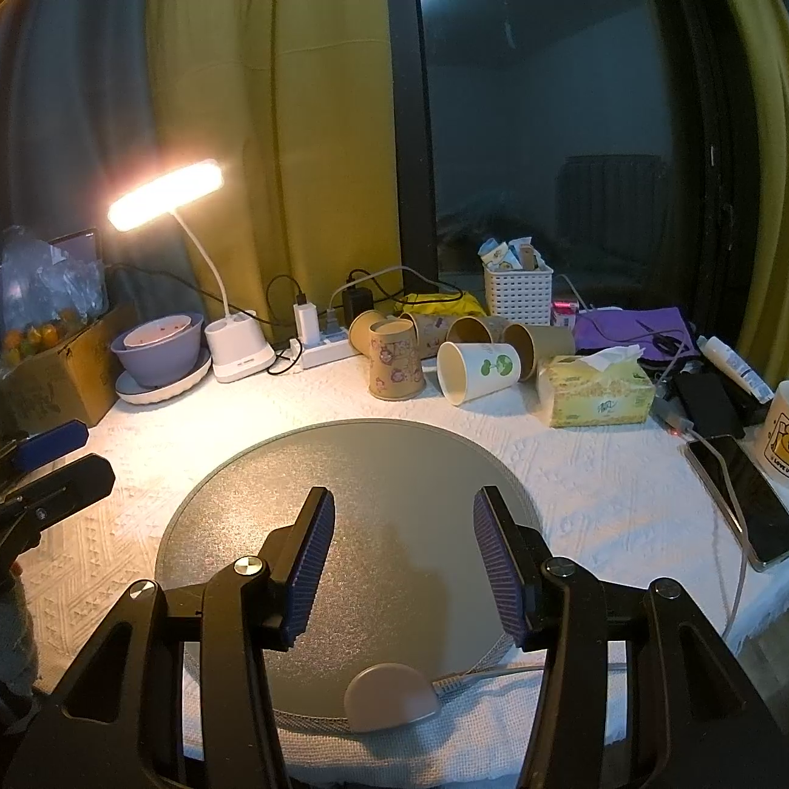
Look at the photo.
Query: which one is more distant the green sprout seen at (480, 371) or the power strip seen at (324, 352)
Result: the power strip
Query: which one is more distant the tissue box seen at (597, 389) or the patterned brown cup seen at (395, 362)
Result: the patterned brown cup
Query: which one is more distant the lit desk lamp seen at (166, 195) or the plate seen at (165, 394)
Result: the plate
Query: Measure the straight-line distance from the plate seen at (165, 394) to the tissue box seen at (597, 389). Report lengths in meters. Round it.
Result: 0.56 m
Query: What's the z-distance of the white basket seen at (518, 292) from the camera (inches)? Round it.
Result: 21 in
